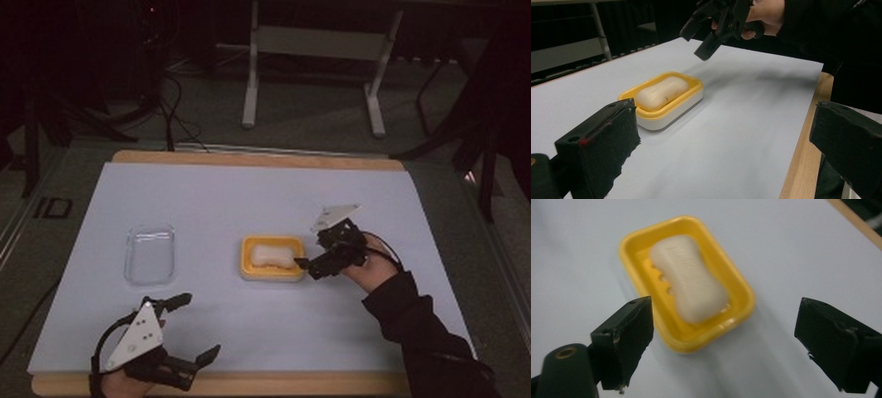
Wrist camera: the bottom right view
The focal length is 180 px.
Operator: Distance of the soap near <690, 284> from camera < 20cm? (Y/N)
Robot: Y.
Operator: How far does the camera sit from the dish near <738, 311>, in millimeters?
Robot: 171mm.
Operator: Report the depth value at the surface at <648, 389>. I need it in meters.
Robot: 0.16m.
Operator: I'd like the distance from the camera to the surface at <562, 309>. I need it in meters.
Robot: 0.18m.
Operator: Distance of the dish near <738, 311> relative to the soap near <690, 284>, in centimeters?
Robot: 5cm.
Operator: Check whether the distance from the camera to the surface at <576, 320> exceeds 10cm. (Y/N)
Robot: Y.
